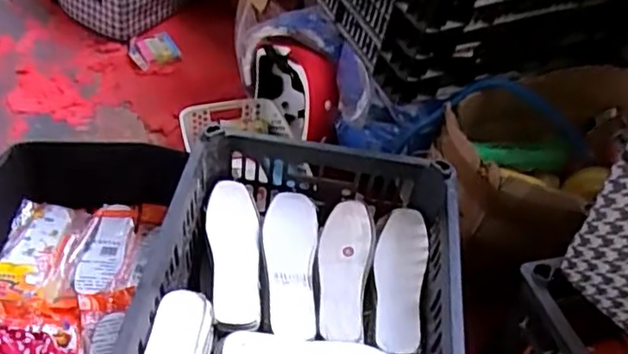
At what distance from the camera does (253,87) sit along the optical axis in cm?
132.4

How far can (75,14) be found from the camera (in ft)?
5.449

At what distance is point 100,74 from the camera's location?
4.795 ft

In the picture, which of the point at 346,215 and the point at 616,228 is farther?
the point at 346,215

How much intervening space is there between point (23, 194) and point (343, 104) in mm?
541

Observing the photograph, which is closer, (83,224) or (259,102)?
(83,224)

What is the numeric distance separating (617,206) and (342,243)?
330 mm

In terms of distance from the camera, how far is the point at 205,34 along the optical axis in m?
1.541

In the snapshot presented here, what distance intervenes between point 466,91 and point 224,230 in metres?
0.407

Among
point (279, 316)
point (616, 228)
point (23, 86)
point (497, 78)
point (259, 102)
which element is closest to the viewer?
point (616, 228)

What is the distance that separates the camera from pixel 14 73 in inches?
56.80

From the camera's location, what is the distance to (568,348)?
703 millimetres

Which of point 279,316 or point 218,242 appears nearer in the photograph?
point 279,316

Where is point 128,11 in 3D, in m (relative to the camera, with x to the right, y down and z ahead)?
(-0.464, -0.413, 1.559)

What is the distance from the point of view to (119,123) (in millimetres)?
1311

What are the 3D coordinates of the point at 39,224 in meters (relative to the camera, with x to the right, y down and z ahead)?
(-0.453, 0.077, 0.987)

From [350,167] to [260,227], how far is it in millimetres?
148

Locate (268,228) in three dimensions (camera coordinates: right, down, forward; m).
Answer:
(-0.062, 0.070, 0.847)

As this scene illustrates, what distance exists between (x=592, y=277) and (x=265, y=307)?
36.7cm

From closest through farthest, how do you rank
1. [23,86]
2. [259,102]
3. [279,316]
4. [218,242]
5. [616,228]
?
1. [616,228]
2. [279,316]
3. [218,242]
4. [259,102]
5. [23,86]

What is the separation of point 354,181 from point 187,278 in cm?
26.8

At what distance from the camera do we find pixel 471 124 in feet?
3.339

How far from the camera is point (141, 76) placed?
4.740ft
